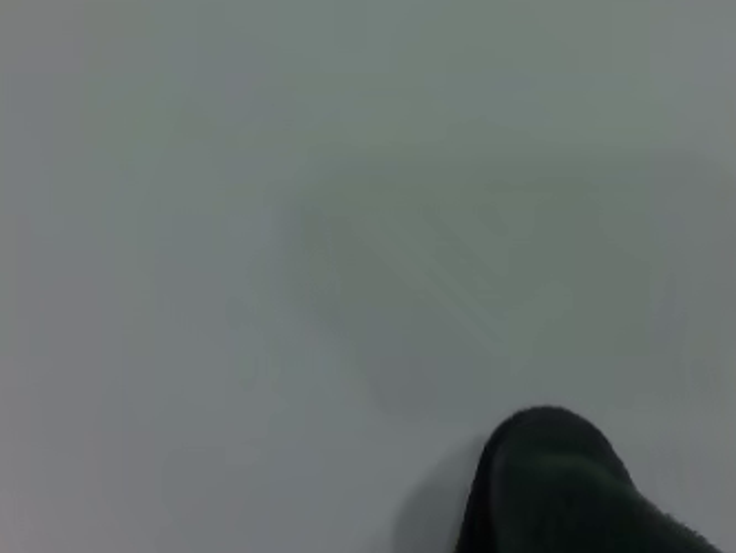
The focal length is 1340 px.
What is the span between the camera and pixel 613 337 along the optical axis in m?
0.267

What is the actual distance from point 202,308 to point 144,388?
19mm

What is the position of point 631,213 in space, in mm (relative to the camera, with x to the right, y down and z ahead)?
(55, -13, 285)

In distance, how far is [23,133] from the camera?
26.1 centimetres

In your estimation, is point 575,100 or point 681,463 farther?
point 575,100

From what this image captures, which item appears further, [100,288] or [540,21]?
[540,21]

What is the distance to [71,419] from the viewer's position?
0.762 ft

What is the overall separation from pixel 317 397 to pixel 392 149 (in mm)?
61

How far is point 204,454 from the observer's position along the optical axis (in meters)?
0.234

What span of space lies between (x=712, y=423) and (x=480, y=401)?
0.151 feet

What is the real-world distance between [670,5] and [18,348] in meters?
0.179

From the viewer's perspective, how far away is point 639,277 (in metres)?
0.276

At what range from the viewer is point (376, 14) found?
0.300 m

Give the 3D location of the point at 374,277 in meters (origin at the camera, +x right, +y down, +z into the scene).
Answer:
(0.001, 0.000, 0.261)

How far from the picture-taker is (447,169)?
0.918ft

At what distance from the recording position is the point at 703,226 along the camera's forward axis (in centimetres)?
28.8

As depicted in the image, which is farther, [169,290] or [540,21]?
[540,21]

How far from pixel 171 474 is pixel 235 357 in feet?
0.083

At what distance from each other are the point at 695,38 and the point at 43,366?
0.175m

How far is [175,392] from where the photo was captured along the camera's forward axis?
0.239 metres

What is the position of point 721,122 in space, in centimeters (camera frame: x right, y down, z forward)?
(8.0, -3.5, 30.6)
